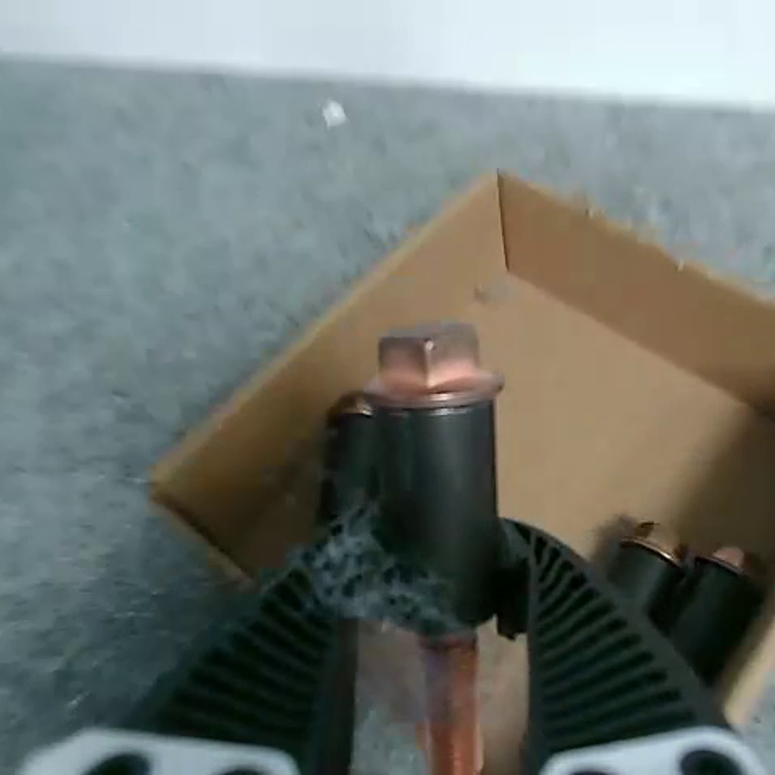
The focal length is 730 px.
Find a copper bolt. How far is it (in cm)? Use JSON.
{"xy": [428, 364], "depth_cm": 10.2}
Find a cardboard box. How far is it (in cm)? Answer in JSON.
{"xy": [669, 396], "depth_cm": 25.2}
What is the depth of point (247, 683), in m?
0.085
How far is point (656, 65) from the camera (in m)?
0.344
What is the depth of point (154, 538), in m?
0.236
